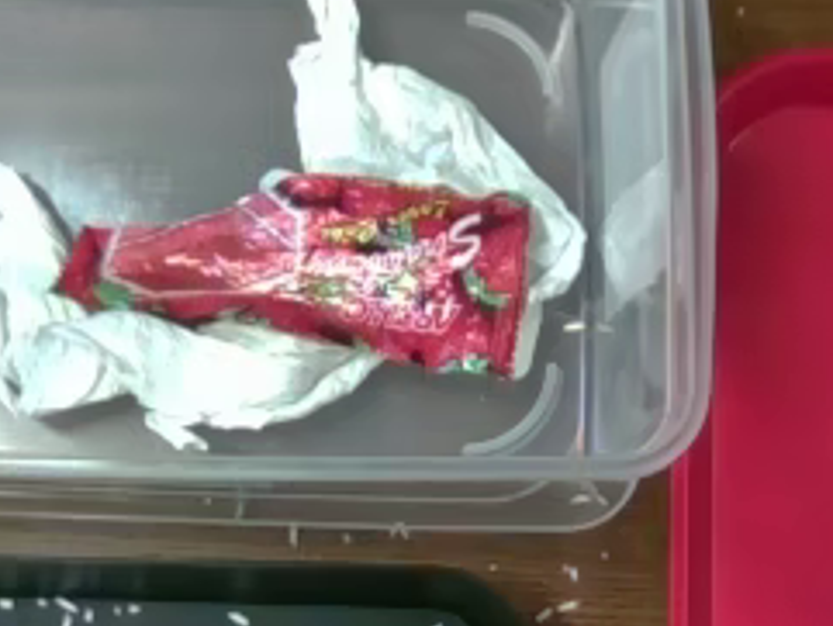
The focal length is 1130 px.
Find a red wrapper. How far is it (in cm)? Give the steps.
Position in the image: (371, 261)
Opposite edges: (80, 232), (523, 289)
Size in the image = sqrt((523 - 80)^2 + (289 - 232)^2) = 447 px
Actual size ≈ 13.6 cm
Distance from the camera = focal length * actual size / size in the image = 1130 * 13.6 / 447 = 34.4 cm
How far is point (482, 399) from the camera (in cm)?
33.8
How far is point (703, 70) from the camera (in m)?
0.258
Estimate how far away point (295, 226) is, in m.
0.327
